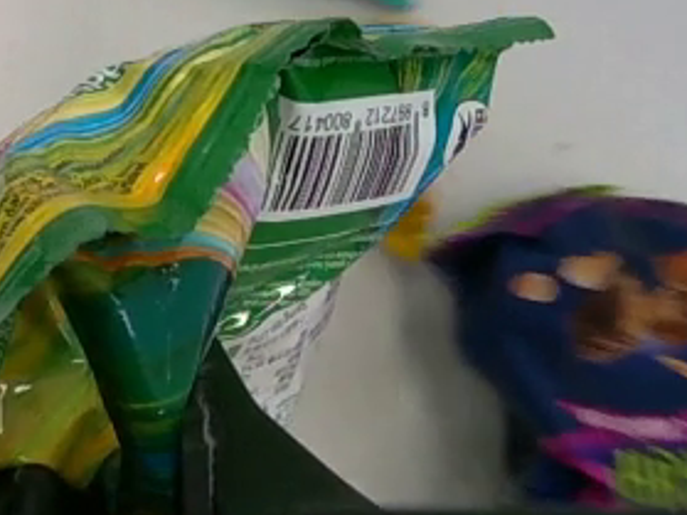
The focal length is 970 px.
the spot at (141, 341) observed depth (centimeters):
10
3D dist the spot at (166, 161) to the spot at (380, 415) (centimeters):
38
the spot at (533, 264) range from camera (centimeters):
42
the spot at (220, 171) depth (from camera) (centimeters):
11
